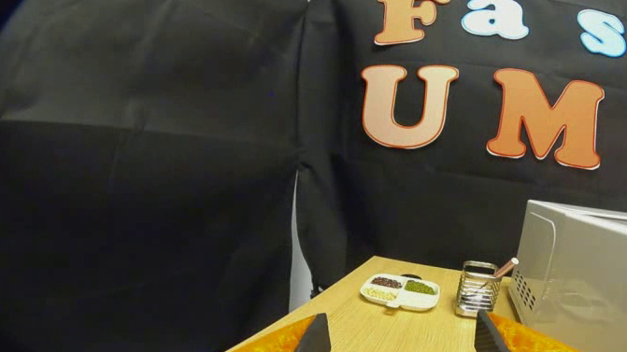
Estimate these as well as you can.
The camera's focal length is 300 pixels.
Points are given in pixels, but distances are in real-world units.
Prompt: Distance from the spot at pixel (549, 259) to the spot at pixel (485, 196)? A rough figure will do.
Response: 435 millimetres.

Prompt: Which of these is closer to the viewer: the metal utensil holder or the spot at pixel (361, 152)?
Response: The metal utensil holder.

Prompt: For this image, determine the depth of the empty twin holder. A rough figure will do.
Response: Not visible.

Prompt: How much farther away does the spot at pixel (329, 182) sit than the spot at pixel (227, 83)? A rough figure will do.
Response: 279 millimetres.

